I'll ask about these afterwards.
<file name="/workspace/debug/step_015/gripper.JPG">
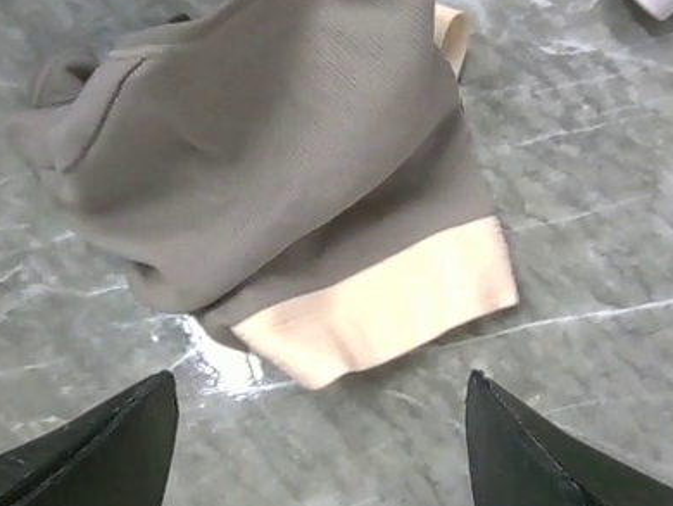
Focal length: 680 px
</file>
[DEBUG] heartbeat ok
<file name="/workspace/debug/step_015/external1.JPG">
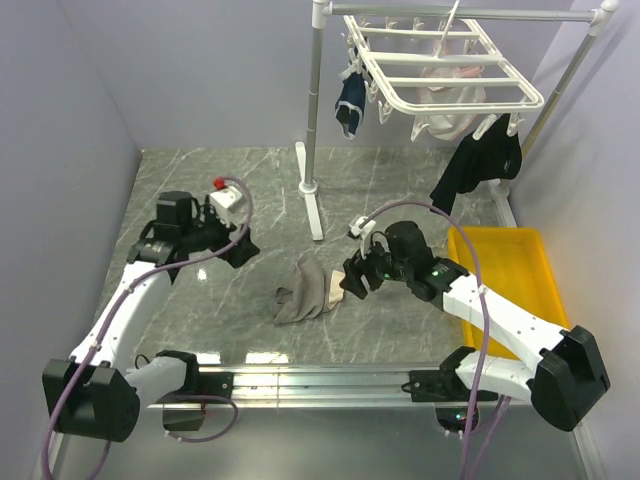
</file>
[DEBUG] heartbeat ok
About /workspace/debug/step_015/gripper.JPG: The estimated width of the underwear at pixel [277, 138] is 143 millimetres.
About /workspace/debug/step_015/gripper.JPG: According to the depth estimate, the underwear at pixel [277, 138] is 233 millimetres from the camera.
